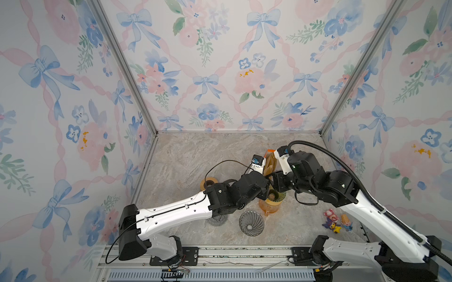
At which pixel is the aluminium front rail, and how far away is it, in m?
(209, 263), 0.743 m
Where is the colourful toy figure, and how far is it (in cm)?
(331, 223), 82.1 cm
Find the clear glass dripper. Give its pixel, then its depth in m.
(252, 224), 0.823 m
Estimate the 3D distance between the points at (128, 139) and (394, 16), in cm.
136.4
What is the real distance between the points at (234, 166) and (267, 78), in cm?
54.2
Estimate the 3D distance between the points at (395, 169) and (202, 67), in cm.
100.3
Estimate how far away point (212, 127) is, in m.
1.259
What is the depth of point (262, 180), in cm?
49.2
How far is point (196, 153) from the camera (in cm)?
112.7
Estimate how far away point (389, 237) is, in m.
0.405
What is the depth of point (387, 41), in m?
0.784
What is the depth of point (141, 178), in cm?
105.1
